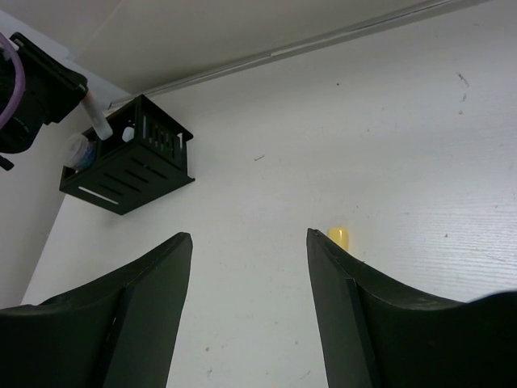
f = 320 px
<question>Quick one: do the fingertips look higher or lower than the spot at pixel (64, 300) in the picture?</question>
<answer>higher</answer>
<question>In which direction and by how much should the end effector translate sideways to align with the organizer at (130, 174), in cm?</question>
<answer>left 20.6 cm</answer>
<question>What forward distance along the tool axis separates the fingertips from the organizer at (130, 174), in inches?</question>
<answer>around 11.2 in</answer>
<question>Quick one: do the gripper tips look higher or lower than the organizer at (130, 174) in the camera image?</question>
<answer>lower</answer>
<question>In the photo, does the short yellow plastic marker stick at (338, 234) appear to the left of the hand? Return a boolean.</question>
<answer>false</answer>
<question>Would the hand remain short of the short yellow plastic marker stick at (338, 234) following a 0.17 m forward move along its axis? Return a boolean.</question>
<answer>false</answer>
